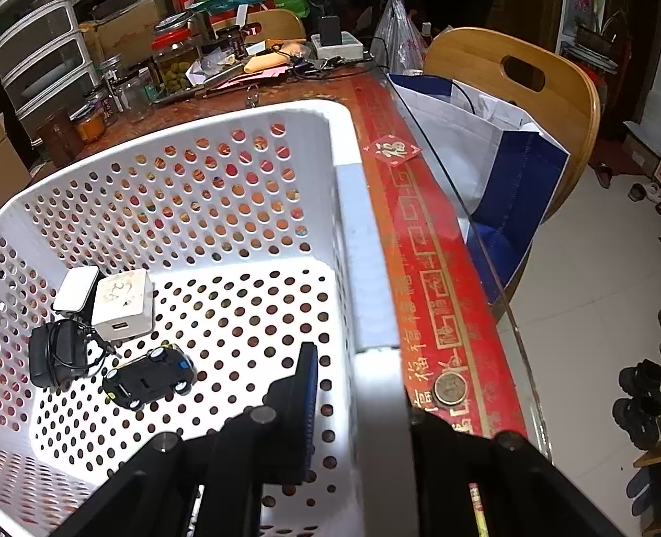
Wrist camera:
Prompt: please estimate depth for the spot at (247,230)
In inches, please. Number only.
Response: 8.7

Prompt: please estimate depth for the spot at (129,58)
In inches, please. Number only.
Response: 29.8

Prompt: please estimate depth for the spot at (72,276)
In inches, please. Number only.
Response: 8.8

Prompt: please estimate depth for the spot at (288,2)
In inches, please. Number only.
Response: 31.3

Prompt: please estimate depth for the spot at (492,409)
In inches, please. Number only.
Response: 6.6

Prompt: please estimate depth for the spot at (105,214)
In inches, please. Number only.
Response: 8.0

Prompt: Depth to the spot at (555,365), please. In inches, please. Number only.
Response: 33.5

